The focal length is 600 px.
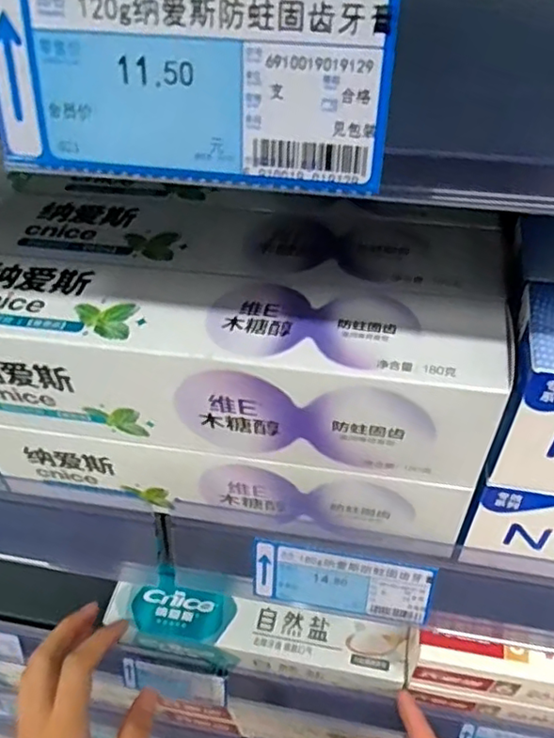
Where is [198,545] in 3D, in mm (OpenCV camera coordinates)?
(-37, 85, 288)

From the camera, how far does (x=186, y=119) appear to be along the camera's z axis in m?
0.128

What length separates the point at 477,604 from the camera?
27.2 cm

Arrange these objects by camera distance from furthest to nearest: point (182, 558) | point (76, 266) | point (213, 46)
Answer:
point (182, 558) > point (76, 266) > point (213, 46)

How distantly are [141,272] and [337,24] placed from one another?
134mm

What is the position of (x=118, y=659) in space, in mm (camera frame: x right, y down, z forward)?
(-124, 227, 465)

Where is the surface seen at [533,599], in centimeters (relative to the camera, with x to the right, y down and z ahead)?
(11.7, 10.5, 26.6)

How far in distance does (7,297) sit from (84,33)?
121 mm

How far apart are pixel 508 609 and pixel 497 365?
14.6 cm

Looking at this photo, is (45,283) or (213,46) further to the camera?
(45,283)

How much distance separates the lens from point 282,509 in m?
0.259

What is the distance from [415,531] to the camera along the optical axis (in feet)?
0.824

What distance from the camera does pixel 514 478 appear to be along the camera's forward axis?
211mm

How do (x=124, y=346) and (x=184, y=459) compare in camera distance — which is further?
(x=184, y=459)

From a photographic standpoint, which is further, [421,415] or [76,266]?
[76,266]

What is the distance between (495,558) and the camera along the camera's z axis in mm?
255

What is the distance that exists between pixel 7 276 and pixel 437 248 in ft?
0.533

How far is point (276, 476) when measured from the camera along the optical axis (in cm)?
24.4

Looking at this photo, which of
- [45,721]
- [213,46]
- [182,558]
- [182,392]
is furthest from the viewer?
[45,721]

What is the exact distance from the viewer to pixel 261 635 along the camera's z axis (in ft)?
1.345

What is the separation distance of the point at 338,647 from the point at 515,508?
0.762 ft

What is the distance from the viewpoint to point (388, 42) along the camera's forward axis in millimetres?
115

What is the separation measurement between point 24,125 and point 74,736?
1.187ft
